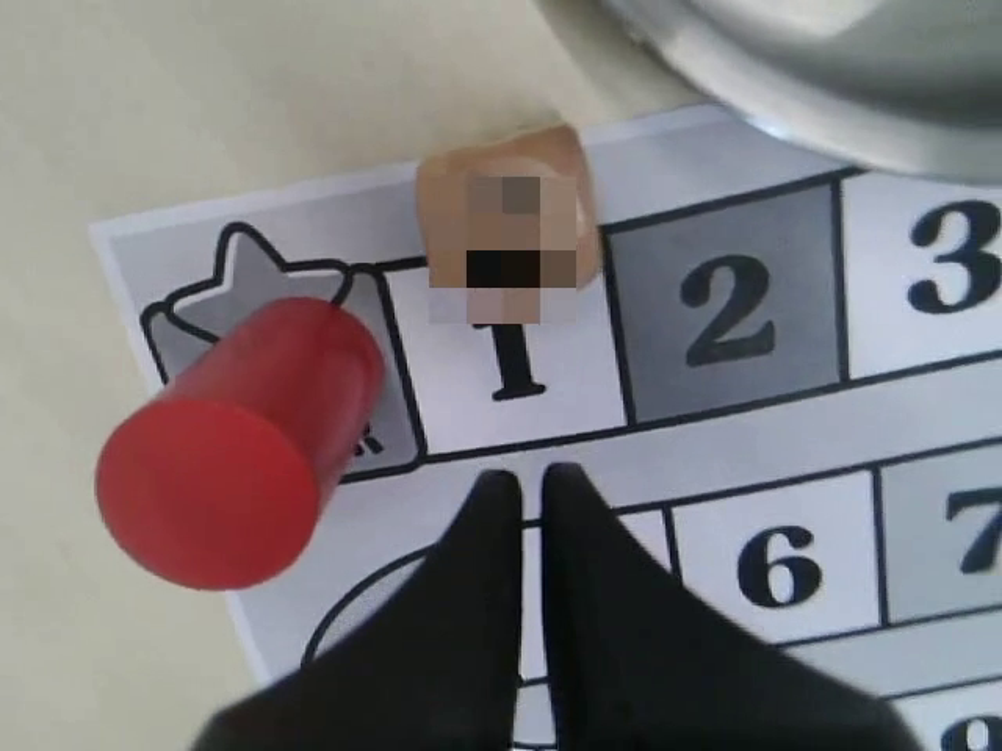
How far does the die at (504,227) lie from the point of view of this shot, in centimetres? It's about 13 centimetres away.
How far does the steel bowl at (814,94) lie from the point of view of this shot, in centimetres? It's about 11 centimetres away.
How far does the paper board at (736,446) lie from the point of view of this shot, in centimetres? It's about 17 centimetres away.
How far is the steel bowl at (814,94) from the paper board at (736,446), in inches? roughly 3 inches
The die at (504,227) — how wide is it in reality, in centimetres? I'd put it at 3 centimetres.
